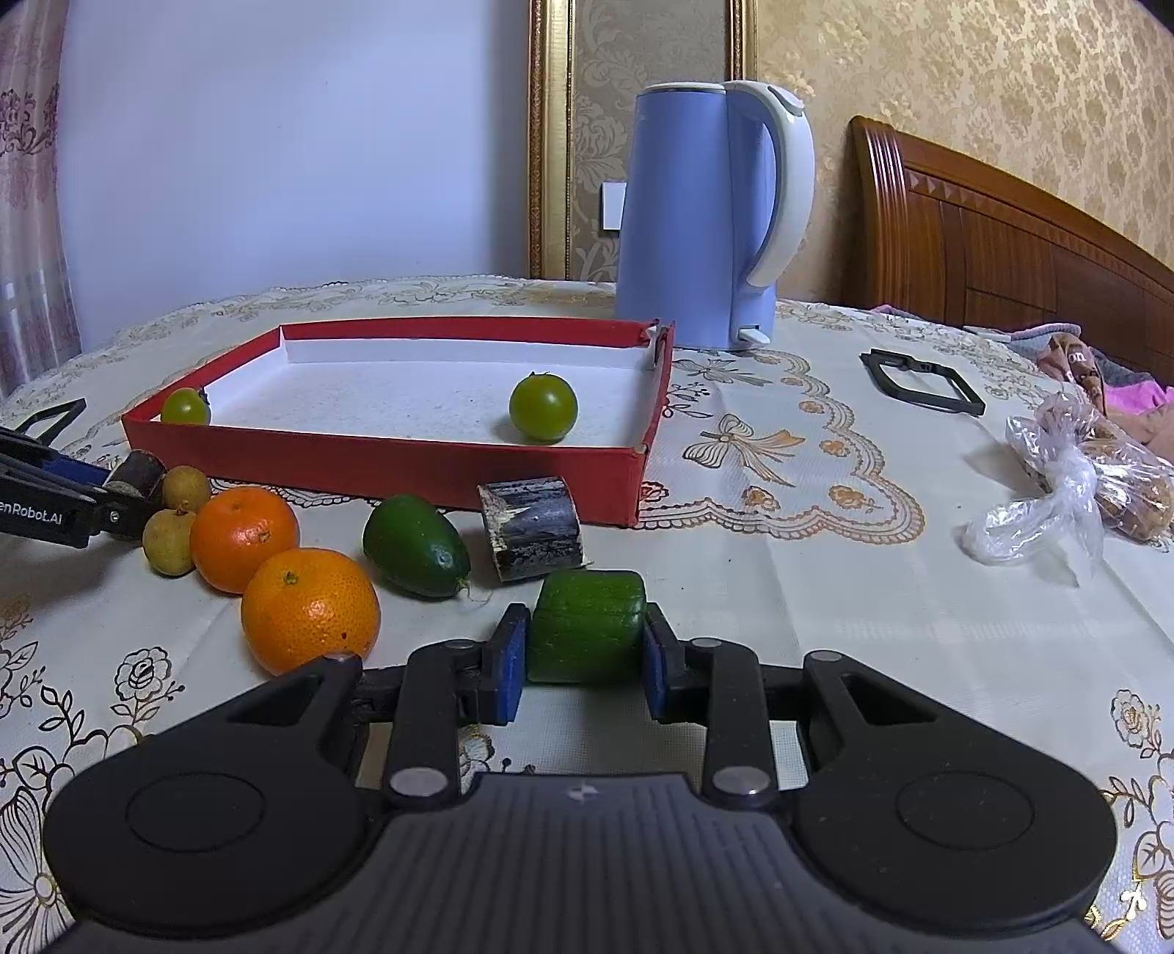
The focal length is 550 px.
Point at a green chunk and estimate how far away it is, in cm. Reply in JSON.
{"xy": [588, 614], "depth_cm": 12.9}
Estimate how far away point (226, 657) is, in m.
0.153
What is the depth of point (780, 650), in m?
0.163
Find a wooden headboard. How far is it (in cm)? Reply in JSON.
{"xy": [960, 243], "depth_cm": 86.8}
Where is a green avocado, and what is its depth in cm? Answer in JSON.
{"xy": [409, 538], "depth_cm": 17.7}
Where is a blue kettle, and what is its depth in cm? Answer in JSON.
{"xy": [723, 160], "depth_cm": 36.7}
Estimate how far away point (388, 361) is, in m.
0.400
